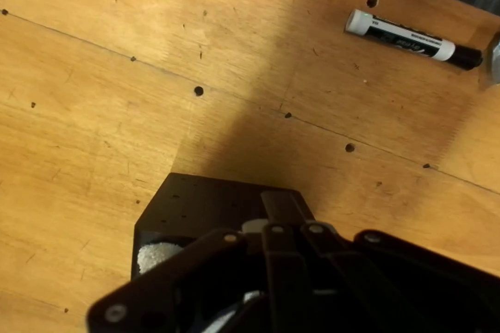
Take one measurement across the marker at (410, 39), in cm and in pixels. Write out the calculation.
True size ~ 12.1 cm
Opposite edges: (348, 19), (480, 63)
Size in pixels = sqrt((480 - 348)**2 + (63 - 19)**2) = 139 px
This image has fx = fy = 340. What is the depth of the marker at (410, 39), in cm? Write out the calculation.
Distance from the camera = focal length * true size / size in pixels = 340 * 12.1 / 139 = 29.6 cm
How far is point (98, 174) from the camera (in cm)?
35.7
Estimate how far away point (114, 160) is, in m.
0.352
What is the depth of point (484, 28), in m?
0.300
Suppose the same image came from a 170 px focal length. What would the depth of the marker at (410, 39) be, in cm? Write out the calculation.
Distance from the camera = focal length * true size / size in pixels = 170 * 12.1 / 139 = 14.8 cm
